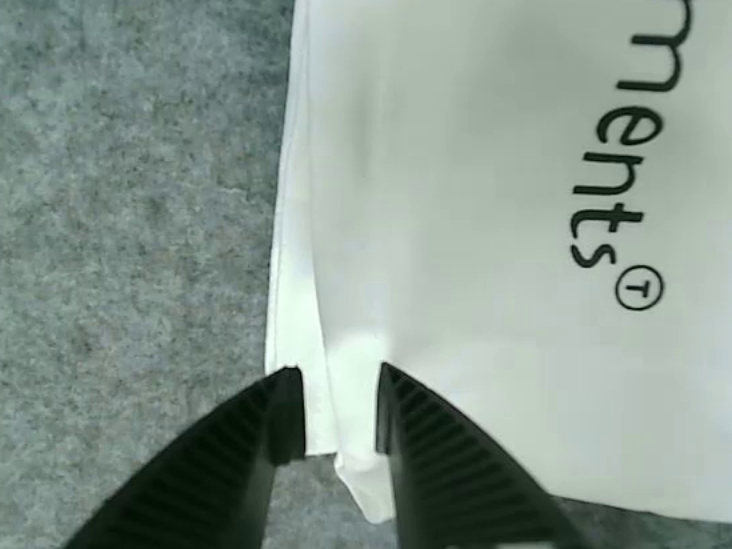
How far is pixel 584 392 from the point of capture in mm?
157

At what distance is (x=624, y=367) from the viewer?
15.5 centimetres

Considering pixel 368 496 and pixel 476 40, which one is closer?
pixel 476 40

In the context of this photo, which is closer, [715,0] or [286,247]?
[715,0]

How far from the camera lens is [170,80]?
135 mm

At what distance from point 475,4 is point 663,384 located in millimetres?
104

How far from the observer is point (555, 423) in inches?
6.33

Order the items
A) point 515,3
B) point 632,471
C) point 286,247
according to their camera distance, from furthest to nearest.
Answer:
point 632,471 > point 286,247 > point 515,3

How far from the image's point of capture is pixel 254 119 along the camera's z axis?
14.0 centimetres

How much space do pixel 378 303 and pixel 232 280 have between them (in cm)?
3.8

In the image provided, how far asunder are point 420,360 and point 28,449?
4.63 inches

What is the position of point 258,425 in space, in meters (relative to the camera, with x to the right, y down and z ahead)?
(-0.019, 0.027, 0.107)

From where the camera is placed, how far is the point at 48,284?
0.15 meters

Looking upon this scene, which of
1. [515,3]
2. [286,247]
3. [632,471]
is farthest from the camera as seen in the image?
[632,471]

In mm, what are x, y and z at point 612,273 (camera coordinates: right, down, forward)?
(58, 0, 145)

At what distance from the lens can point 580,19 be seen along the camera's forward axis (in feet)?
0.40

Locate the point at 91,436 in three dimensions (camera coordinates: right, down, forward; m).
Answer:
(-0.080, 0.047, 0.172)

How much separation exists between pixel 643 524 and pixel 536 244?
0.12 metres

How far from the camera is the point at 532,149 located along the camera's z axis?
0.440 feet

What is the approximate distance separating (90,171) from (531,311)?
112mm

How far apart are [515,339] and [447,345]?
17mm

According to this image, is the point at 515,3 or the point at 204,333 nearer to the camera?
the point at 515,3

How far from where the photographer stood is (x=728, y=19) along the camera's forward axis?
0.12 metres
